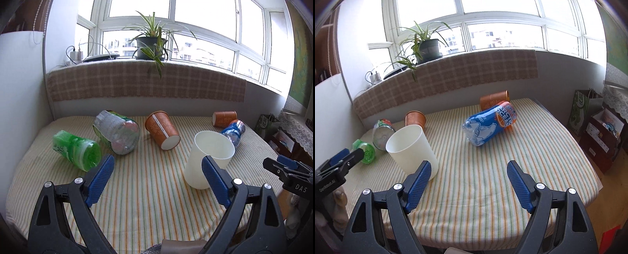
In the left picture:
1. So how far away from us is the point at x=92, y=39 in this picture?
approx. 30.4 inches
2. From the camera's point of view, which is nearer: the striped tablecloth near x=148, y=187 or the point at x=213, y=94?
the striped tablecloth near x=148, y=187
3. What's the straight distance from the striped tablecloth near x=148, y=187 over to the point at x=252, y=144?
approx. 15.0 inches
4. Please identify which of the point at x=252, y=144 and the point at x=100, y=159 is nearest the camera.
the point at x=100, y=159
5. Could you figure out which of the point at x=116, y=141 and the point at x=179, y=71 is farther away?
the point at x=179, y=71
6. how far between the point at x=116, y=141 and the point at x=92, y=39
approx. 42.8 inches
7. Please tell me the depth of the point at x=151, y=194 as seen from the camera.
approx. 7.3 inches
8. Work out how far the point at x=151, y=194 is from the point at x=213, y=94.
approx. 18.2 inches
